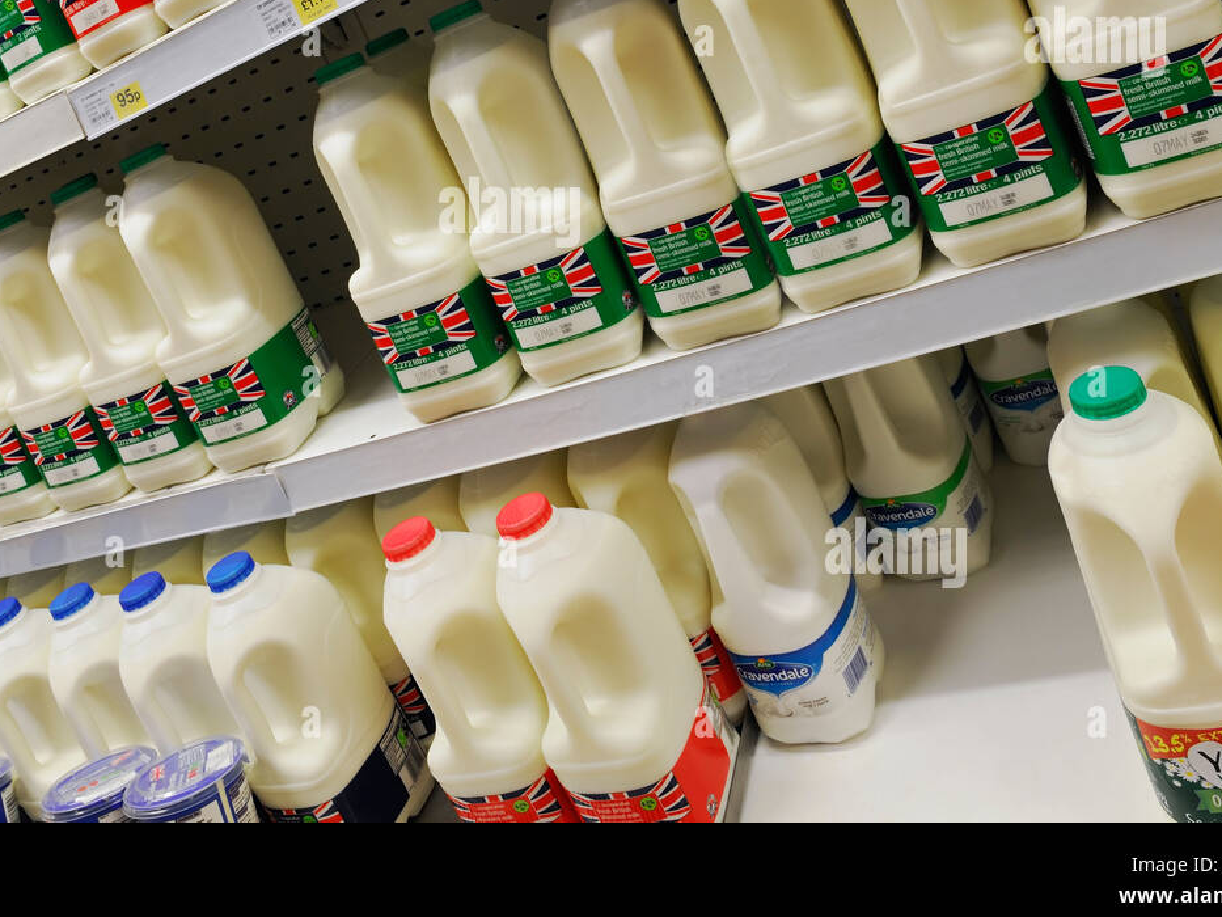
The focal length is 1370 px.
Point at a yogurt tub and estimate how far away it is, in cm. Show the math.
Position in the image: (195, 786)
Edge pixels: (125, 799), (244, 777)
Size in the image = sqrt((244 - 125)**2 + (799 - 777)**2) = 121 px
Actual size ~ 8.2 cm
Distance = focal length * actual size / size in the image = 1370 * 8.2 / 121 = 92.8 cm
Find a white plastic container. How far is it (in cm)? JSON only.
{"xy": [950, 50], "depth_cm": 77.8}
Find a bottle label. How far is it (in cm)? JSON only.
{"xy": [1166, 108], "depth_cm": 73.1}
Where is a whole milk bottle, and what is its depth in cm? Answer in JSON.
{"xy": [1188, 612], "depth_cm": 71.4}
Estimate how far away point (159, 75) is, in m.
0.97
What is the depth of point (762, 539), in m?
0.93
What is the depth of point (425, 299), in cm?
94.5
